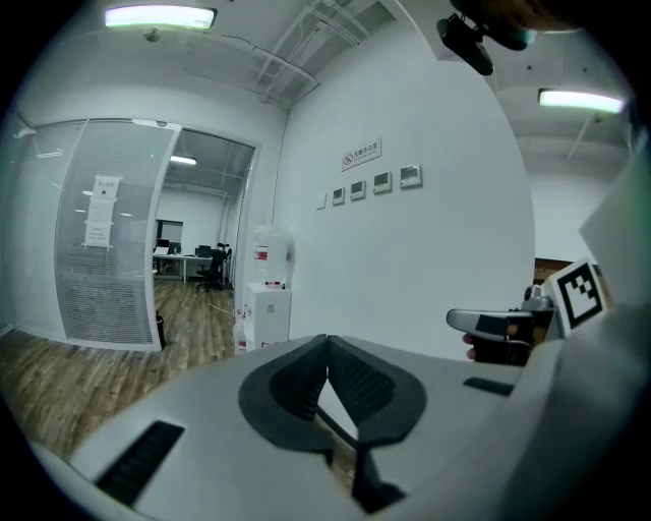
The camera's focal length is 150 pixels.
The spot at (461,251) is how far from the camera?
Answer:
387mm
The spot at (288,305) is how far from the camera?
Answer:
1142mm
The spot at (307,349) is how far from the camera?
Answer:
90mm
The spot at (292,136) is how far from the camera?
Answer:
1406mm
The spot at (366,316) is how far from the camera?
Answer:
645mm
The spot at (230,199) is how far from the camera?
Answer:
4275mm
